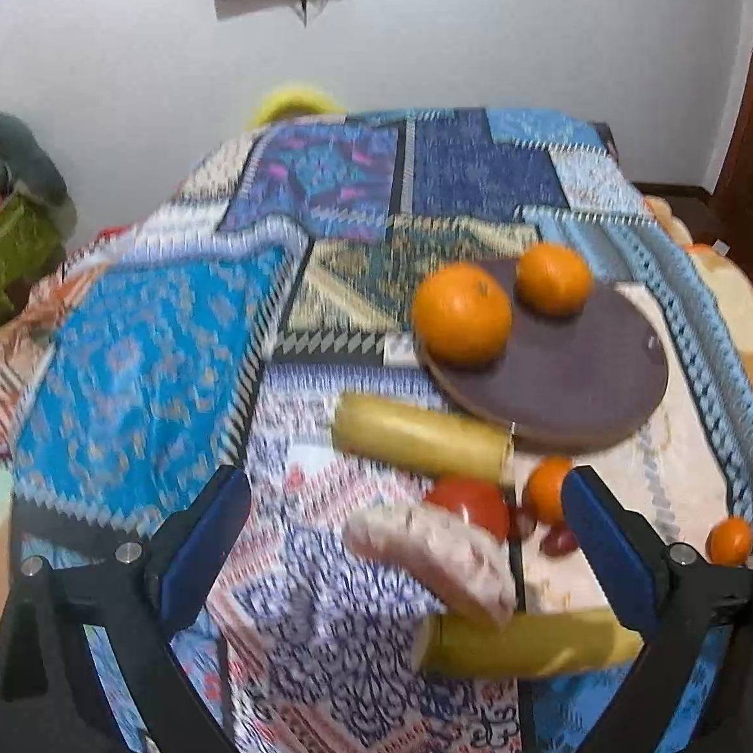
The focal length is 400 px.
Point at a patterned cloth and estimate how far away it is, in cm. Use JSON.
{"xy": [210, 336], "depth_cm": 28.3}
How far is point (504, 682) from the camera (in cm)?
14.4
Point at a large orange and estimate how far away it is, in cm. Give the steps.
Position in the image: (462, 310)
Edge pixels: (433, 273), (492, 360)
Size in the image = √((492 − 433)² + (360 − 273)²) = 105 px
Physical size ≈ 6.7 cm
Depth = focal length × physical size ÷ size in the image = 400 × 6.7 ÷ 105 = 25.5 cm
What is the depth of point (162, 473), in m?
0.22
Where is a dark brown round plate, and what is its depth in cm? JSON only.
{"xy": [573, 383], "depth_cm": 26.7}
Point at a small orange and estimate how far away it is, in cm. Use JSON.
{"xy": [555, 278], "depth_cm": 28.4}
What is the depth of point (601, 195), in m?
0.45
